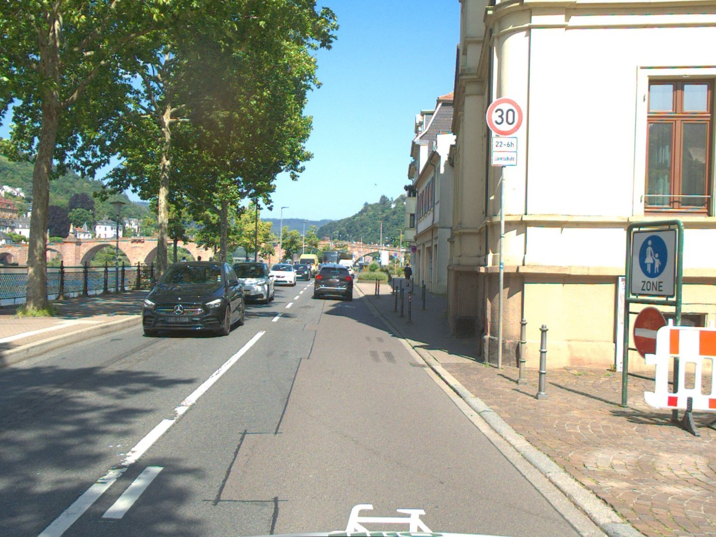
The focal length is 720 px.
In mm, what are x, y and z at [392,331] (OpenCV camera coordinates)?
(885, 1529, 18499)

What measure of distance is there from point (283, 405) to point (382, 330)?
10.4 meters

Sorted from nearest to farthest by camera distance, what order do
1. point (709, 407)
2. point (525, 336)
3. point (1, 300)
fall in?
point (709, 407)
point (525, 336)
point (1, 300)

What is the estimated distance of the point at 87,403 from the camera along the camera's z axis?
26.7 feet

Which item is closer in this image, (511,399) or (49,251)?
(511,399)

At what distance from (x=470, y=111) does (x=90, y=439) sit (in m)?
12.2

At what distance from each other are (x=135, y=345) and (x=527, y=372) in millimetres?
7461

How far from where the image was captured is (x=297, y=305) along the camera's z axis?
26943 mm

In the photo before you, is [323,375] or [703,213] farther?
[703,213]

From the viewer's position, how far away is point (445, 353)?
13.5 metres

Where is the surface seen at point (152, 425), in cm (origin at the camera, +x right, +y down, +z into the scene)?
(-195, 142, 684)

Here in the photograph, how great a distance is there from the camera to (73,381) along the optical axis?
957cm

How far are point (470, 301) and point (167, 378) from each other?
8469 mm

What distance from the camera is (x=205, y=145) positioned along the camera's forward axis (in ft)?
138

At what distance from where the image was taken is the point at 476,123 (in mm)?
16370

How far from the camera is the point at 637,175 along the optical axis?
11.6 metres

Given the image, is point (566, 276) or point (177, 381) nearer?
point (177, 381)

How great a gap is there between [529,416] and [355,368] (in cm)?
409

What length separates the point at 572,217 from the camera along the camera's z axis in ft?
38.4

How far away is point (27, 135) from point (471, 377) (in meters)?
23.4

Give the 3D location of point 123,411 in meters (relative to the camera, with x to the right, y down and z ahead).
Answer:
(-2.50, 1.45, 7.68)

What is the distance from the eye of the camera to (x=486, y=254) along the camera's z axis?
14.8 metres

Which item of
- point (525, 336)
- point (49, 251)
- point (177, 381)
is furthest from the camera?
point (49, 251)
